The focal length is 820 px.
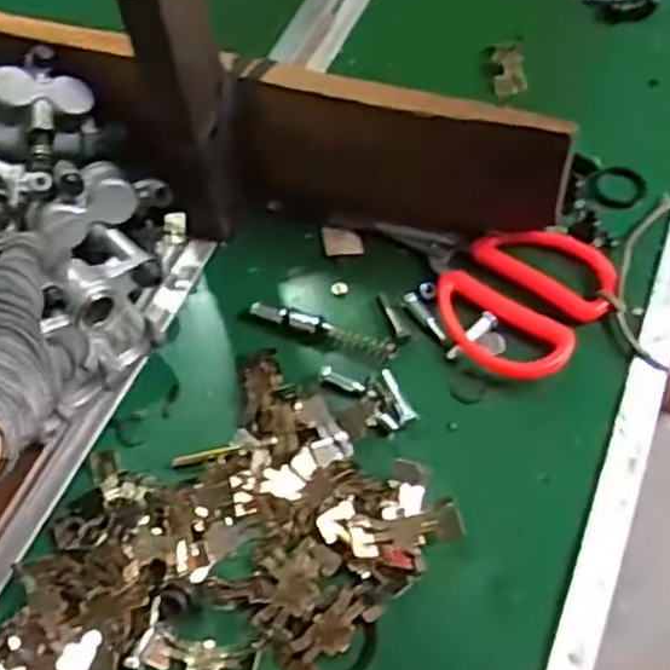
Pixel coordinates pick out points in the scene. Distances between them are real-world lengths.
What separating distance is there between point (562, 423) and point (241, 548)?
17.6 centimetres

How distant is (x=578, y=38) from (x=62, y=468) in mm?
477

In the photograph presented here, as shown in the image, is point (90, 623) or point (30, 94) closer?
point (90, 623)

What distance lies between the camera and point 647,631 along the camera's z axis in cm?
109.8

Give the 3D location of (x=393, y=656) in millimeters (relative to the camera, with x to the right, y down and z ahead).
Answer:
(27, 146, 372)

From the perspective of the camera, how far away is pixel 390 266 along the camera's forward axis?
1.606 feet

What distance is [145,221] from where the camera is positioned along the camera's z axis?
490 millimetres

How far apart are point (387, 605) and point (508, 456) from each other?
9.8cm

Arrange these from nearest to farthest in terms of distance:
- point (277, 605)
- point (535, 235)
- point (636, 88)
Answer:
point (277, 605) < point (535, 235) < point (636, 88)

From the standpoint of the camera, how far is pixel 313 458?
0.419 meters

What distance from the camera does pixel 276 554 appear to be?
15.58 inches

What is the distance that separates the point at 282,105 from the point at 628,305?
221mm

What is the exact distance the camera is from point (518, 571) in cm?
38.4

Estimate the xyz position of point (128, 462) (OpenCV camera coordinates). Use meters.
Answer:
(-0.110, 0.068, 0.431)

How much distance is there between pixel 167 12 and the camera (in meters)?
0.377

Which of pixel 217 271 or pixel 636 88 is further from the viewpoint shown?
pixel 636 88

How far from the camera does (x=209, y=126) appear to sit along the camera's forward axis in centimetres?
44.0

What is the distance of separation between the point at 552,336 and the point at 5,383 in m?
0.275

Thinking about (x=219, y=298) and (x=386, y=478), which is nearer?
(x=386, y=478)

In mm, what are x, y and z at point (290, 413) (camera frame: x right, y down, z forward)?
(-23, 41, 429)

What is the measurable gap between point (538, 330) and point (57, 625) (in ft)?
0.937

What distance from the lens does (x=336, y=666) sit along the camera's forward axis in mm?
369

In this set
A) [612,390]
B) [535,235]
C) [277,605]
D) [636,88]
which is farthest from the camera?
[636,88]
